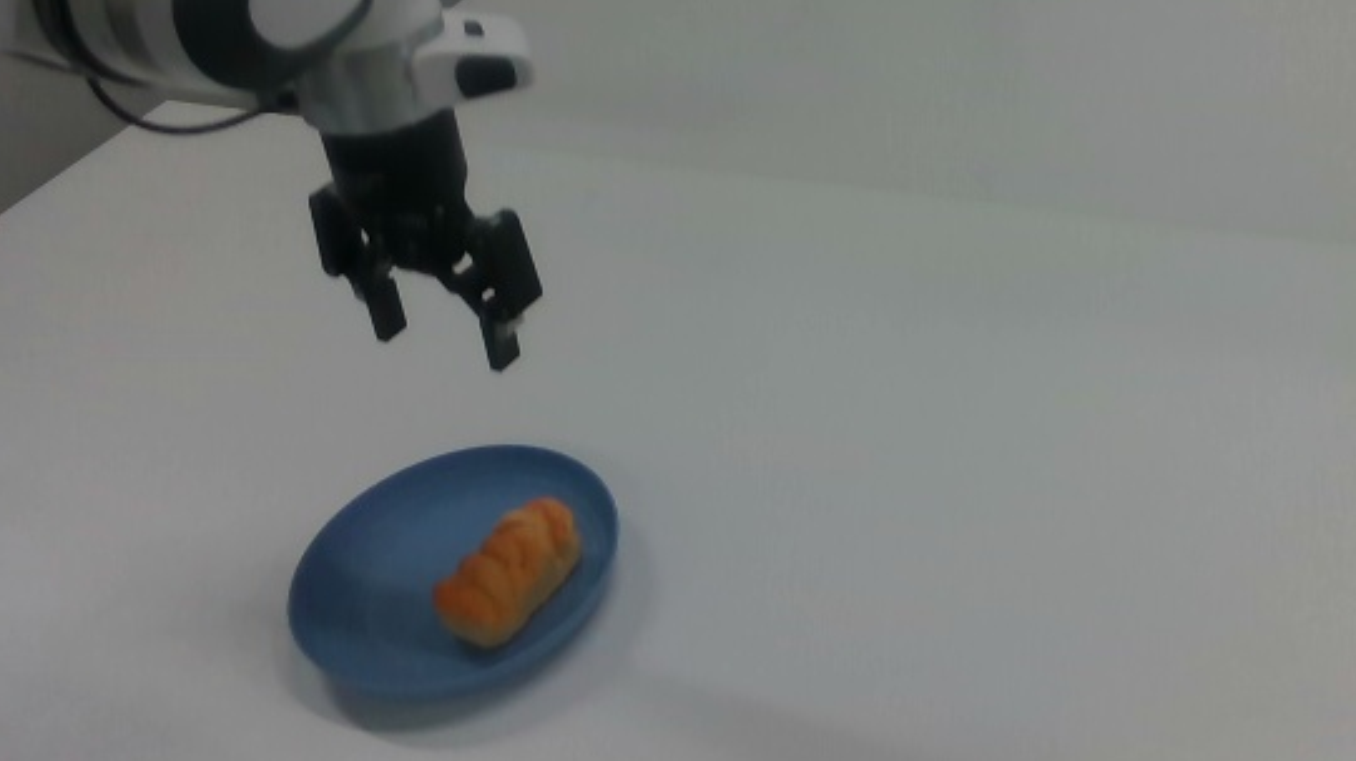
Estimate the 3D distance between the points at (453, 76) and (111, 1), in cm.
18.0
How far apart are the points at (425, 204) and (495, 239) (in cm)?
4.4
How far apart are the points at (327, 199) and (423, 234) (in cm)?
7.7
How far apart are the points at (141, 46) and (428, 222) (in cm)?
20.4
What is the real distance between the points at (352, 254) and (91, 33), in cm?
25.4
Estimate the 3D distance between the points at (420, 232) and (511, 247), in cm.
5.5
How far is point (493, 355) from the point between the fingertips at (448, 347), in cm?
5.1
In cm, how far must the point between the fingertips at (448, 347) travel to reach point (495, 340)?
5.4
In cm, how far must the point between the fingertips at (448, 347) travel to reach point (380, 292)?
5.5
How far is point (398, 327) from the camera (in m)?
0.97
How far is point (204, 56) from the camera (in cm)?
70.5
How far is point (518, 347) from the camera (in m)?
0.92
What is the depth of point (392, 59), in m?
0.81
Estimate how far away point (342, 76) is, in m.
0.81
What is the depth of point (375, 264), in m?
0.91
